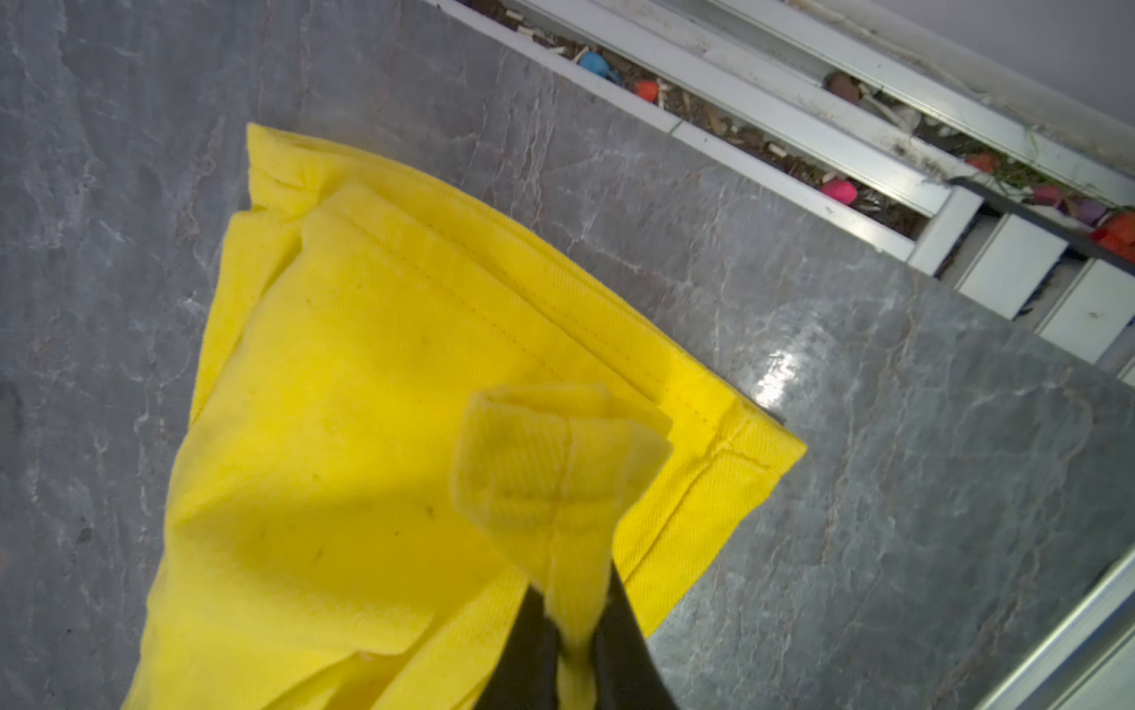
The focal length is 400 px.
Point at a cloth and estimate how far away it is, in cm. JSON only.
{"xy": [396, 306], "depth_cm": 13.7}
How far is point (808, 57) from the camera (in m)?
0.131
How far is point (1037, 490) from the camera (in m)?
0.125
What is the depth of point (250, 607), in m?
0.145
